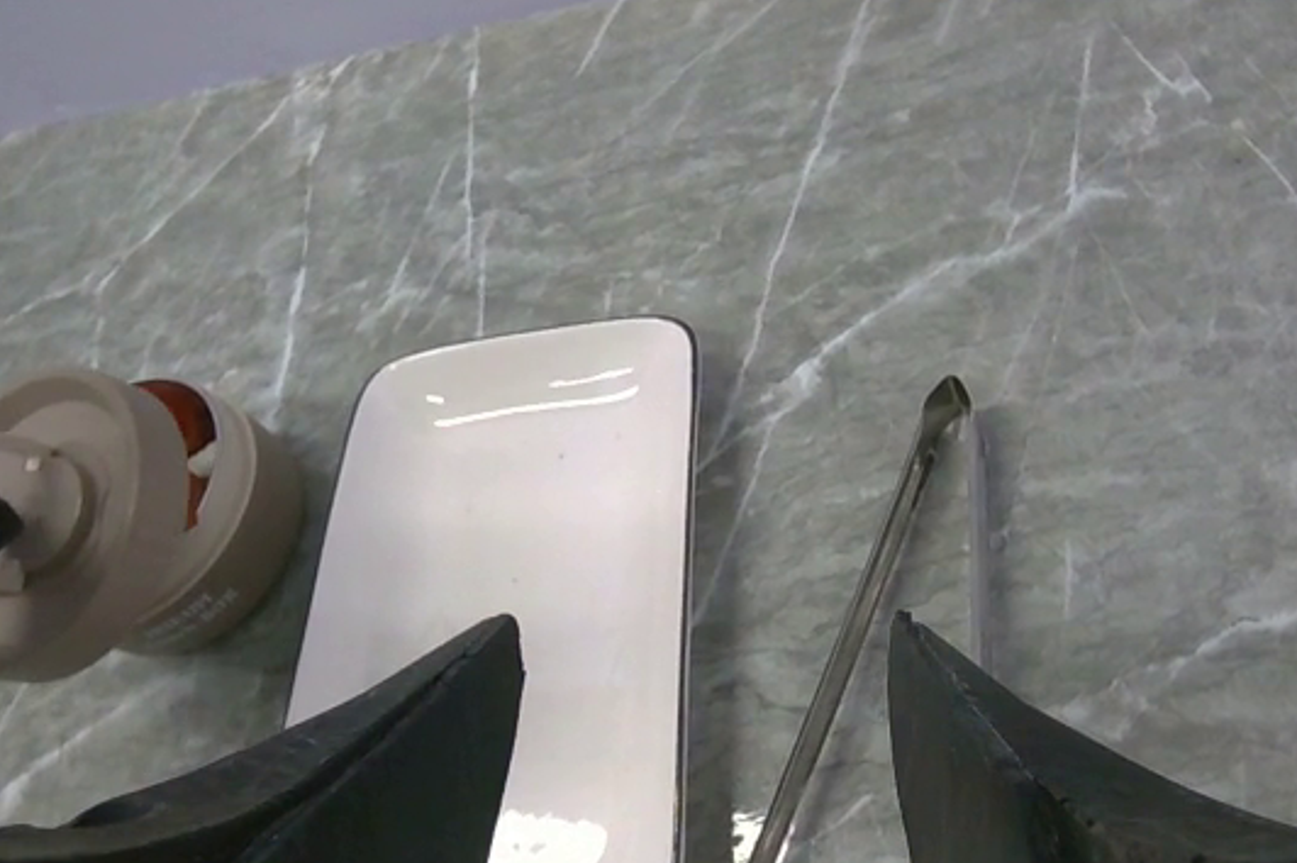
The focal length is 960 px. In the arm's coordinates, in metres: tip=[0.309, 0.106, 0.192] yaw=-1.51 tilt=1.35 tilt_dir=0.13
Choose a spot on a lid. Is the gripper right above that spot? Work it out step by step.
Lid: at (84, 454)
Going straight down, the gripper lands at: (883, 830)
Gap right in the picture ≈ -0.268 m
Gap up in the picture ≈ 0.126 m
Picture right, in the arm's axes = (cos(yaw), sin(yaw)) = (cos(-1.51), sin(-1.51)) = (0.061, -0.998)
Picture up, in the arm's axes = (-sin(yaw), cos(yaw)) = (0.998, 0.061)
Move = gap right × picture right + gap up × picture up = -0.268 × (0.061, -0.998) + 0.126 × (0.998, 0.061) = (0.109, 0.275) m
New position = tip + move = (0.309, 0.106) + (0.109, 0.275) = (0.418, 0.381) m
Length of the move = √(0.109² + 0.275²) = 0.296 m
Lined up (within 0.02 m)? 0.296 ≥ 0.02, so no
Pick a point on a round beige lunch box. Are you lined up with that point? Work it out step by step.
Round beige lunch box: at (159, 503)
Going straight down, the gripper lands at: (883, 830)
Gap right in the picture ≈ -0.246 m
Gap up in the picture ≈ 0.111 m
Picture right, in the arm's axes = (cos(yaw), sin(yaw)) = (cos(-1.51), sin(-1.51)) = (0.061, -0.998)
Picture up, in the arm's axes = (-sin(yaw), cos(yaw)) = (0.998, 0.061)
Move = gap right × picture right + gap up × picture up = -0.246 × (0.061, -0.998) + 0.111 × (0.998, 0.061) = (0.096, 0.252) m
New position = tip + move = (0.309, 0.106) + (0.096, 0.252) = (0.405, 0.358) m
Length of the move = √(0.096² + 0.252²) = 0.270 m
Lined up (within 0.02 m)? 0.270 ≥ 0.02, so no
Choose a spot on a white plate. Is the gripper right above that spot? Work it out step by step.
White plate: at (515, 469)
Going straight down, the gripper lands at: (883, 830)
Gap right in the picture ≈ -0.140 m
Gap up in the picture ≈ 0.147 m
Picture right, in the arm's axes = (cos(yaw), sin(yaw)) = (cos(-1.51), sin(-1.51)) = (0.061, -0.998)
Picture up, in the arm's axes = (-sin(yaw), cos(yaw)) = (0.998, 0.061)
Move = gap right × picture right + gap up × picture up = -0.140 × (0.061, -0.998) + 0.147 × (0.998, 0.061) = (0.138, 0.149) m
New position = tip + move = (0.309, 0.106) + (0.138, 0.149) = (0.447, 0.255) m
Length of the move = √(0.138² + 0.149²) = 0.203 m
Lined up (within 0.02 m)? 0.203 ≥ 0.02, so no
